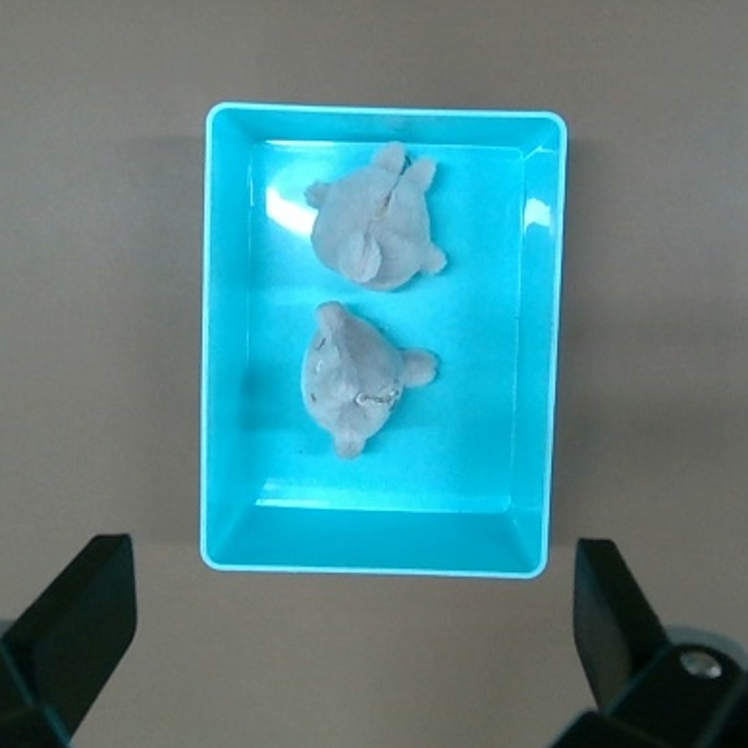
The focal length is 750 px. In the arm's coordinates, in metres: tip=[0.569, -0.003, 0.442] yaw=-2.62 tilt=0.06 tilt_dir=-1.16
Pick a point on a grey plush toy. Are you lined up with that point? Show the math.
Grey plush toy: at (353, 376)
Spot straight below the gripper: (385, 369)
Offset right in the image ≈ -0.022 m
Offset up in the image ≈ -0.001 m
Image right, in the arm's axes = (cos(yaw), sin(yaw)) = (cos(-2.62), sin(-2.62)) = (-0.867, -0.498)
Image up, in the arm's axes = (-sin(yaw), cos(yaw)) = (0.498, -0.867)
Move = offset right × image right + offset up × image up = -0.022 × (-0.867, -0.498) + (-0.001) × (0.498, -0.867) = (0.019, 0.012) m
New position = tip + move = (0.569, -0.003) + (0.019, 0.012) = (0.588, 0.009) m
Distance to move = √(0.019² + 0.012²) = 0.022 m
Lined up (within 0.02 m)? 0.022 ≥ 0.02, so no
